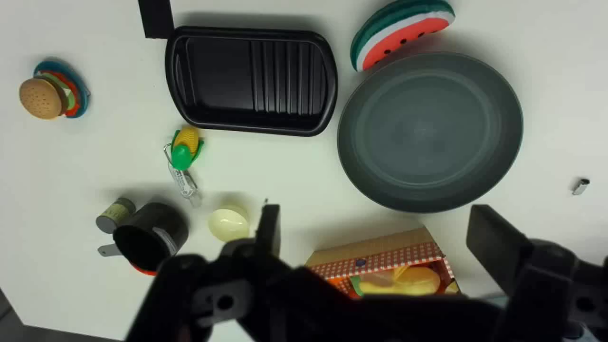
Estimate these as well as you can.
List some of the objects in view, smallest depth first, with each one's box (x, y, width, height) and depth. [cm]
watermelon slice plush: [351, 0, 104, 71], 41.2 cm
dark green plate: [338, 53, 184, 159], 52.1 cm
black baking tray: [165, 26, 173, 110], 52.4 cm
toy hamburger: [19, 60, 71, 59], 54.2 cm
corn keychain: [163, 127, 41, 81], 56.8 cm
yellow toy food: [359, 266, 81, 30], 58.5 cm
red checkered cardboard box: [305, 227, 150, 68], 61.1 cm
black mug: [113, 202, 76, 71], 61.4 cm
small metal cylinder: [95, 198, 41, 36], 68.1 cm

